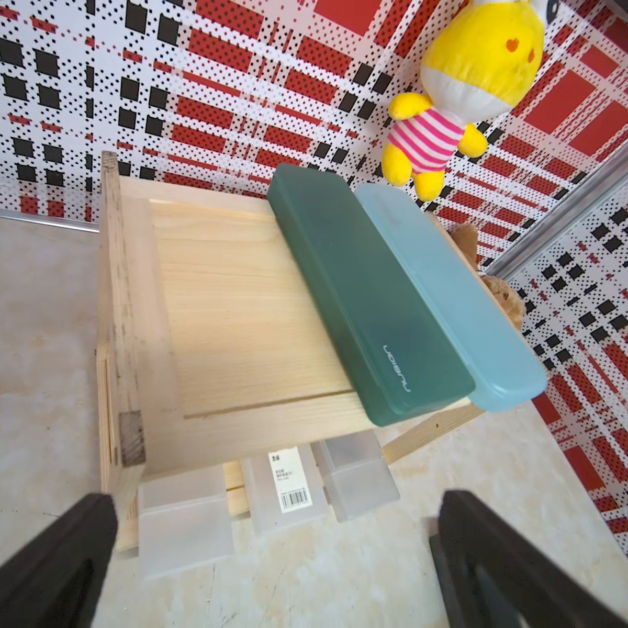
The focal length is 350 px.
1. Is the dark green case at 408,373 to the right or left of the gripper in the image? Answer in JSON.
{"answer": "right"}
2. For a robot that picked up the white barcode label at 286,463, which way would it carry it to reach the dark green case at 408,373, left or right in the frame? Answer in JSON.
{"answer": "right"}
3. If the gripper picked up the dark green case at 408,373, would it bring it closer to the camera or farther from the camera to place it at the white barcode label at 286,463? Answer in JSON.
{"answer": "farther"}
